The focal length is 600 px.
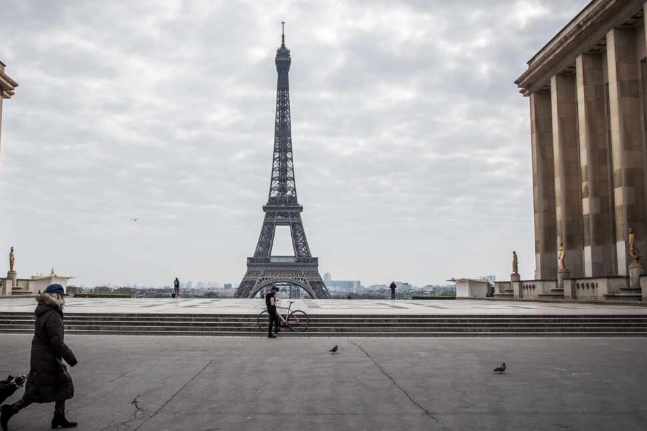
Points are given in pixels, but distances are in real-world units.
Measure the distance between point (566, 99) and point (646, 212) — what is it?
12.3 meters

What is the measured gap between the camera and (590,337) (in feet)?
59.3

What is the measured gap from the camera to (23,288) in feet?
152

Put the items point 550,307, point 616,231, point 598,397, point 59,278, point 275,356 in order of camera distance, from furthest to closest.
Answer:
point 59,278 > point 616,231 > point 550,307 > point 275,356 > point 598,397

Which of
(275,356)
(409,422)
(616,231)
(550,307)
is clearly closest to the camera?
(409,422)

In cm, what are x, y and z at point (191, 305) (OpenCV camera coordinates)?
(-656, 449, 2943)

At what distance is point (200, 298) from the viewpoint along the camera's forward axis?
2032 inches

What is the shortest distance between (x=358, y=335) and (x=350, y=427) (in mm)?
10967

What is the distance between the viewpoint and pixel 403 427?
702cm

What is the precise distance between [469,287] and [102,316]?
3460cm

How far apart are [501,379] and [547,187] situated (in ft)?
138

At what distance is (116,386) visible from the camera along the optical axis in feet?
30.1

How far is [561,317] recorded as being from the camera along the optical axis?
20.3 meters

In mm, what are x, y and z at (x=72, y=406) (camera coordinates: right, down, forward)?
(-3365, 2566, 7770)

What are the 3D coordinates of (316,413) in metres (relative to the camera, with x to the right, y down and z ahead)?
(-0.10, 2.52, 7.67)

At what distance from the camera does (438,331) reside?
61.5 ft

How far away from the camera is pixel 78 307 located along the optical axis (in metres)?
24.6

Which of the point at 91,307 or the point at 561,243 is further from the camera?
the point at 561,243

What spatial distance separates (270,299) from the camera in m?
17.2

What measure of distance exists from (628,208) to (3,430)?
122 ft

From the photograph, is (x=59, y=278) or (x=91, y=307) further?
(x=59, y=278)

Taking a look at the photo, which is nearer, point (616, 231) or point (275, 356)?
point (275, 356)

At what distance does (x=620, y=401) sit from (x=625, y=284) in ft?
91.6
